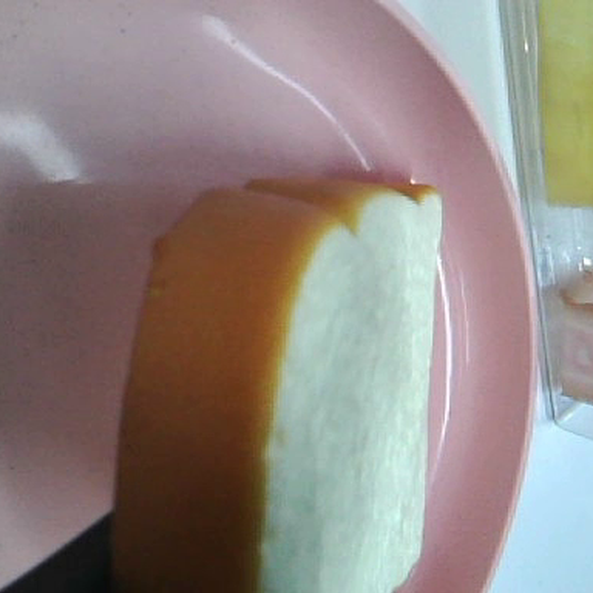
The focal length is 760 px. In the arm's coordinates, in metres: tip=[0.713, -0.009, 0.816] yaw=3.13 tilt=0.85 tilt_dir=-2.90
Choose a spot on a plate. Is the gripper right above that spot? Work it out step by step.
Plate: at (77, 119)
Where the gripper would land: (142, 431)
Offset right in the picture ≈ -0.012 m
Offset up in the picture ≈ 0.066 m
Picture right, in the arm's axes = (cos(yaw), sin(yaw)) = (cos(3.13), sin(3.13)) = (-1.000, 0.012)
Picture up, in the arm's axes = (-sin(yaw), cos(yaw)) = (-0.012, -1.000)
Move = offset right × picture right + offset up × picture up = -0.012 × (-1.000, 0.012) + 0.066 × (-0.012, -1.000) = (0.011, -0.066) m
Goal = tip + move = (0.713, -0.009) + (0.011, -0.066) = (0.724, -0.075) m
Distance to move = √(0.011² + (-0.066)²) = 0.067 m
Lined up (within 0.02 m)? 0.067 ≥ 0.02, so no
